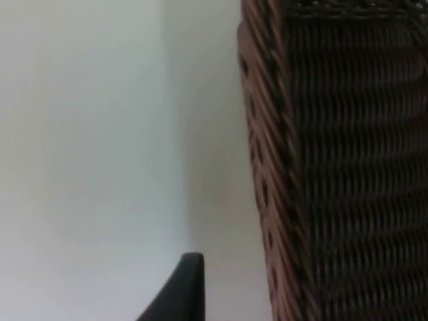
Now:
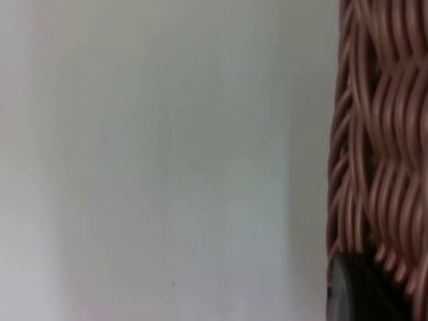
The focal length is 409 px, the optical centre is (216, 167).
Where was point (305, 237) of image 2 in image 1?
out of view
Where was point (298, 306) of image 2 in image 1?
out of view
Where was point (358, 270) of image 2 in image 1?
on the gripper
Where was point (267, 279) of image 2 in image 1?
out of view
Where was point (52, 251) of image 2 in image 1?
out of view
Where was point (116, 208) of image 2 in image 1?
out of view
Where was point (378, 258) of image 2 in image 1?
moved
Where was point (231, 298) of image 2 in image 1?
out of view
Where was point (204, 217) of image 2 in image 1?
out of view
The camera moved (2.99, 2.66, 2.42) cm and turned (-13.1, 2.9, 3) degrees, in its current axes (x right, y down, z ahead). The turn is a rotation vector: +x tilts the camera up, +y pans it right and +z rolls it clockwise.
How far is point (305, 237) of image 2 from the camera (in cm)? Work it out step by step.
Same point in image 1: out of view, so can't triangulate
Depth: about 27.1 cm
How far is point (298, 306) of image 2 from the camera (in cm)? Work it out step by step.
Same point in image 1: out of view, so can't triangulate
Depth: about 27.4 cm
